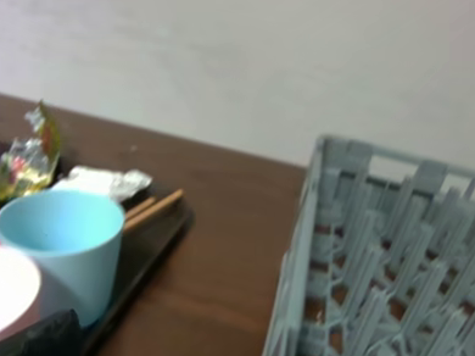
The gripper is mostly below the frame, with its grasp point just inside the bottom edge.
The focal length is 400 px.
- How far off is the cup located at (62, 224) from whoever took this picture, in inches?
- 11.7 inches
- What's the lateral misalignment of the brown serving tray located at (151, 240) relative to the jaws, in inches?
- left: 5.5 inches
- Going 20 inches along the direction the fingers point: short of the brown serving tray located at (151, 240) still?
- no
- Estimate how far the cup located at (62, 224) sits to the left or right of the gripper tips. In inches, please.
- left: 6.8 inches
